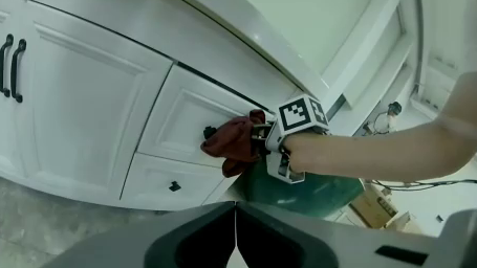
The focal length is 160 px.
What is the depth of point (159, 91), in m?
0.268
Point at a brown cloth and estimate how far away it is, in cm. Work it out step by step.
Position in the image: (232, 140)
Edge pixels: (226, 123), (257, 160)
Span in pixels = √((257 − 226)² + (160 − 123)²) = 48 px
Physical span ≈ 11.9 cm
Depth = focal length × physical span / span in pixels = 160 × 11.9 / 48 = 39.7 cm
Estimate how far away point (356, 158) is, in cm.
21.4
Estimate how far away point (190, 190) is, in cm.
47.0
